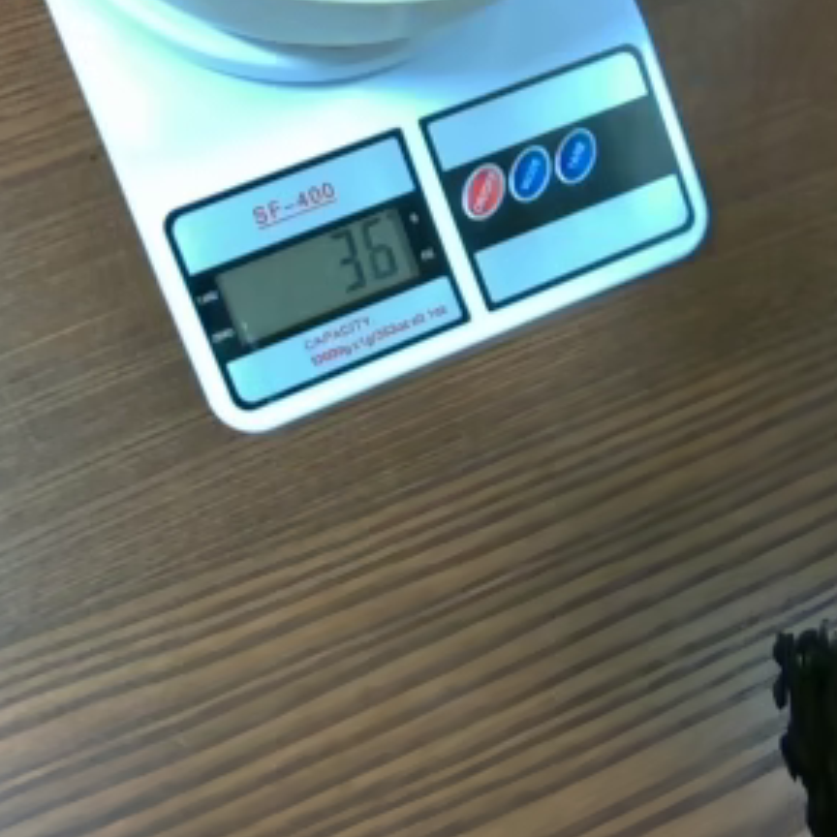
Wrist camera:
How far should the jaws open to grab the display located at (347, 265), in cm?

Approx. 1.9 centimeters.

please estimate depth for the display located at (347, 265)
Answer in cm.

Approx. 25.1 centimeters.

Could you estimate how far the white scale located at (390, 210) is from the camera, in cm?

Approx. 25.3 centimeters.

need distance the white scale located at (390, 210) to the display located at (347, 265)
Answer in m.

Approx. 0.019 meters.

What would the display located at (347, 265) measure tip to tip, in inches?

Approx. 2.0 inches.

